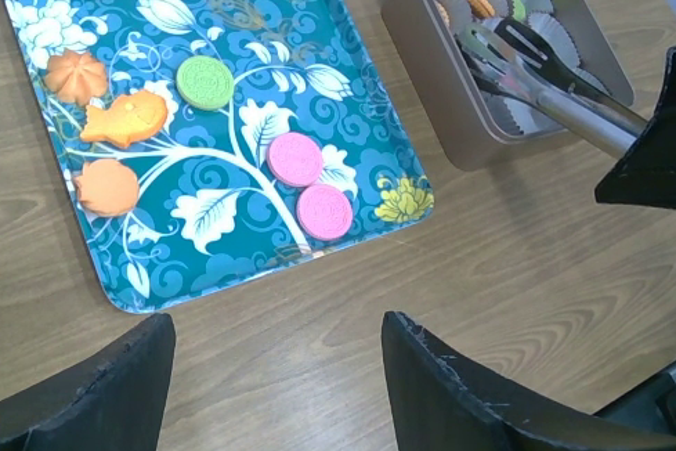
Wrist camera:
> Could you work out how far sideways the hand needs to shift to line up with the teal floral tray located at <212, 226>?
4.7 cm left
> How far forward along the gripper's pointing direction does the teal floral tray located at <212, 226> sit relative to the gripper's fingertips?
17.8 cm
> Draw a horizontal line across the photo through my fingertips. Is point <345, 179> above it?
yes
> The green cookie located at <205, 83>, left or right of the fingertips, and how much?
5.5 cm left
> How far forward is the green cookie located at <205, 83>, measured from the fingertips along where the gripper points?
27.6 cm
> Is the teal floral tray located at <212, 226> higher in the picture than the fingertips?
yes
